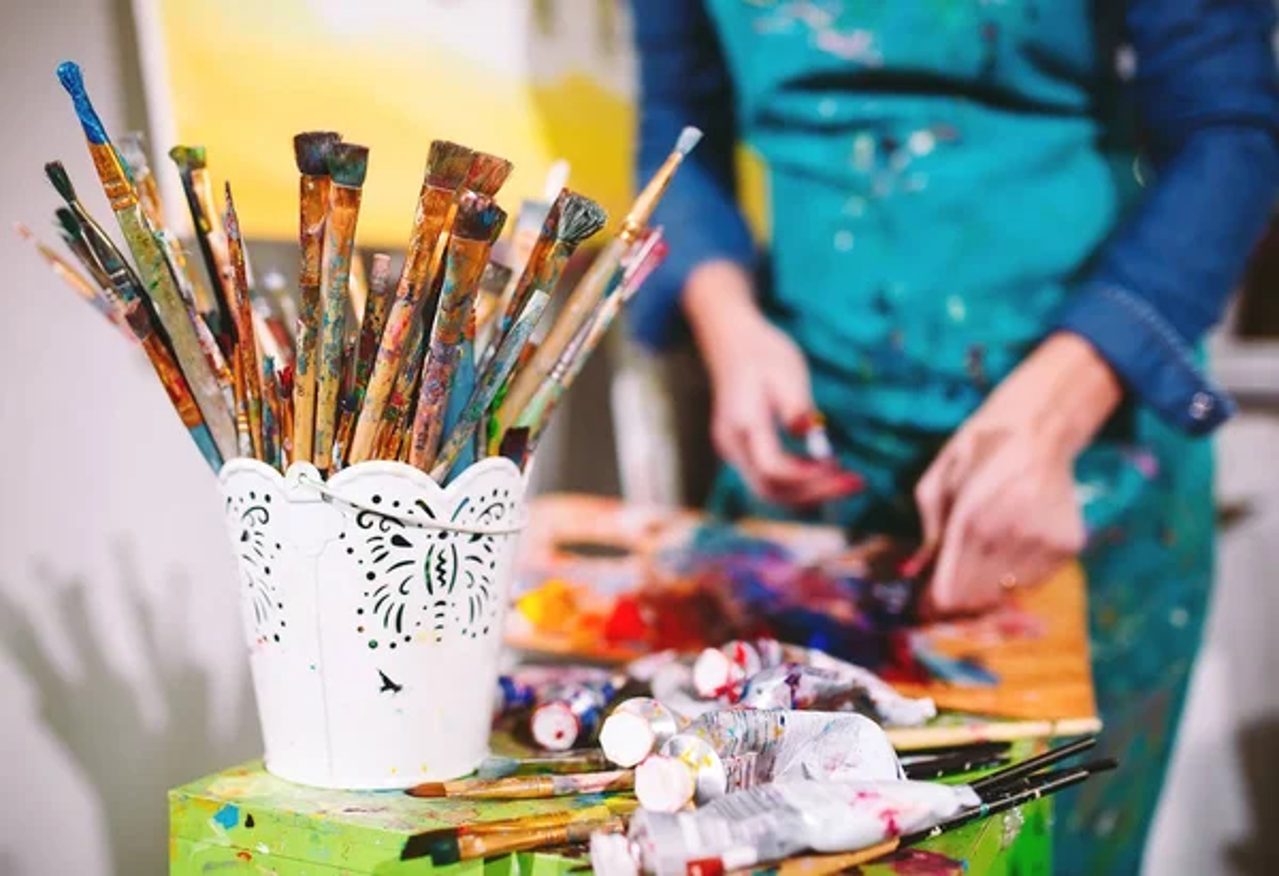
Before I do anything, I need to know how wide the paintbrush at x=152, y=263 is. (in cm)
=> 1.2 cm
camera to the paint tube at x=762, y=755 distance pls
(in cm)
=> 71.5 cm
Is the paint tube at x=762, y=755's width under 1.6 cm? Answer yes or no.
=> no
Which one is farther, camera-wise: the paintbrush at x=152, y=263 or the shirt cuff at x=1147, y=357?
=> the shirt cuff
